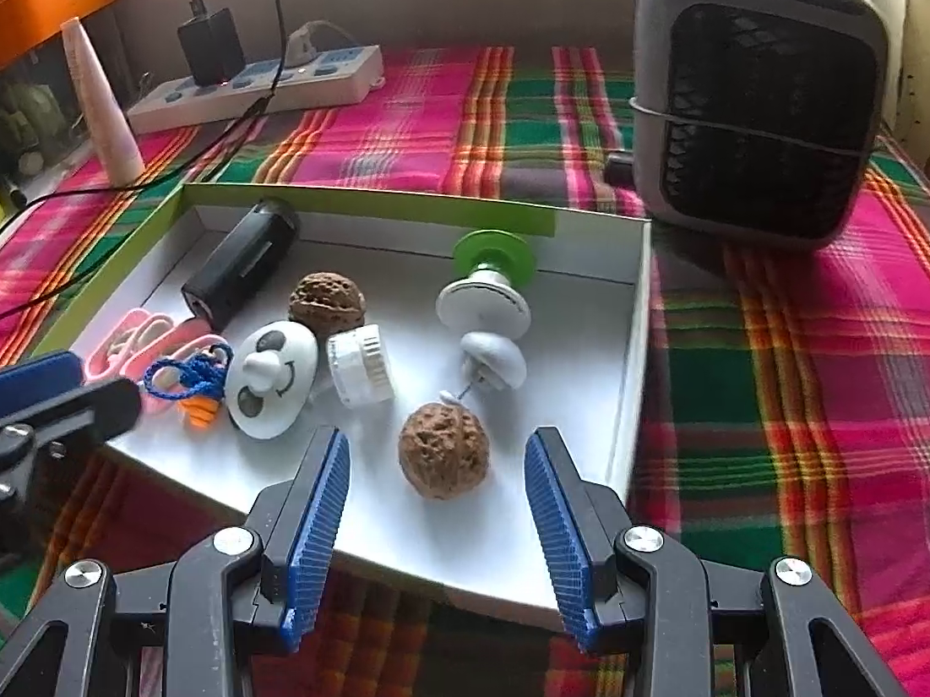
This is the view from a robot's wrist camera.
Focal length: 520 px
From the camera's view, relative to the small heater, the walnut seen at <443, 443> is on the left.
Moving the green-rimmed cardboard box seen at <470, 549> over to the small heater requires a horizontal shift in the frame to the right.
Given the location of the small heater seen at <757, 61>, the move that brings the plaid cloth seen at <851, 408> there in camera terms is 0.04 metres to the left, 0.14 metres up and 0.00 metres forward.
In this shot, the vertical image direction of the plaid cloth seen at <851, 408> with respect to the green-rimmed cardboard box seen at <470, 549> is up.
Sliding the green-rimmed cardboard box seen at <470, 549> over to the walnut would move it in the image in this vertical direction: up.
